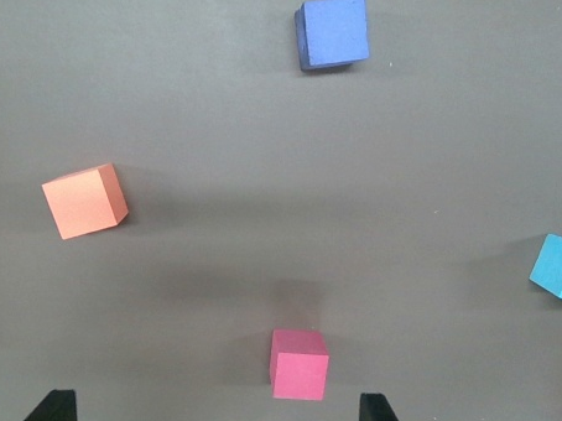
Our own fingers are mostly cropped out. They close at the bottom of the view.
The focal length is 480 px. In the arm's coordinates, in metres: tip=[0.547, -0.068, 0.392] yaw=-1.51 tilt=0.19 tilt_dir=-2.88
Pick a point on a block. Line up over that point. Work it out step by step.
Block: at (86, 198)
Spot straight below the gripper: (227, 182)
Error right in the picture ~ -0.142 m
Error up in the picture ~ -0.001 m
Picture right, in the arm's axes = (cos(yaw), sin(yaw)) = (cos(-1.51), sin(-1.51)) = (0.061, -0.998)
Picture up, in the arm's axes = (-sin(yaw), cos(yaw)) = (0.998, 0.061)
Move = error right * picture right + error up * picture up = -0.142 * (0.061, -0.998) + (-0.001) * (0.998, 0.061) = (-0.010, 0.142) m
Goal = tip + move = (0.547, -0.068) + (-0.010, 0.142) = (0.537, 0.074) m
Distance to move = sqrt((-0.010)**2 + 0.142**2) = 0.142 m
Lined up before the move (within 0.02 m)? 0.142 >= 0.02, so no
